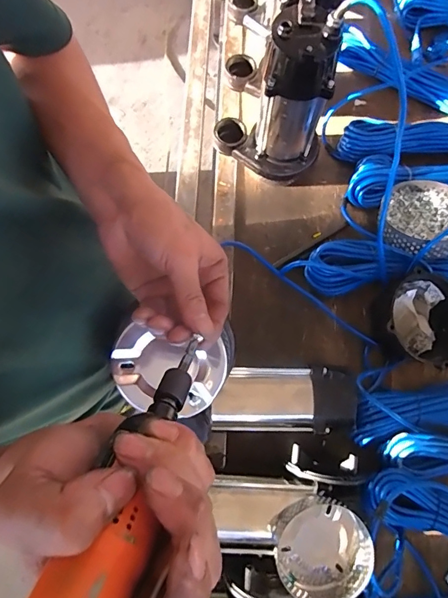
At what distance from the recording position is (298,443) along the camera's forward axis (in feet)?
1.703

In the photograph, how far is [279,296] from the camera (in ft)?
2.168

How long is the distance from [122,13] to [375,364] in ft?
7.381

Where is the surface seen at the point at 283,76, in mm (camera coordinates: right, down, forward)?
(74, -276, 474)

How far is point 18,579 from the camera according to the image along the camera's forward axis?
1.386 metres

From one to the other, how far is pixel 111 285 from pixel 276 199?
42.0 centimetres

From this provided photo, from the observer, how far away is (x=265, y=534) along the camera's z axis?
494mm

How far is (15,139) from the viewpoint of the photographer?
30.1 centimetres

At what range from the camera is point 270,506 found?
499 mm

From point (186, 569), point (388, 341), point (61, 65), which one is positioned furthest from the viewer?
point (388, 341)

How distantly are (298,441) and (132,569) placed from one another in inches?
15.41

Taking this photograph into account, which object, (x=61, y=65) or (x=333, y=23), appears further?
(x=333, y=23)

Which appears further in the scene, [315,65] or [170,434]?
[315,65]

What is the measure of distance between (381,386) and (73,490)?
53.6 centimetres

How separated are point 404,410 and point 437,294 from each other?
18.2 centimetres

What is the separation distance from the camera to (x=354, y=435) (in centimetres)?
55.5

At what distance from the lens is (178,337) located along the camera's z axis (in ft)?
0.916

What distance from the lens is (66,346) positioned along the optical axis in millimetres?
344

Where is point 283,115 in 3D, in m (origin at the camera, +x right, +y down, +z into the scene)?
(0.083, -0.255, 0.534)

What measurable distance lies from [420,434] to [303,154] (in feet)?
1.483

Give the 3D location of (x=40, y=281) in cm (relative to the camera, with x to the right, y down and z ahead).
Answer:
(-13.9, -1.4, 30.2)

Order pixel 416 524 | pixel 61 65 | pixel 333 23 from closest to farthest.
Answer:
pixel 61 65, pixel 333 23, pixel 416 524

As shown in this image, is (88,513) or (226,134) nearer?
(88,513)
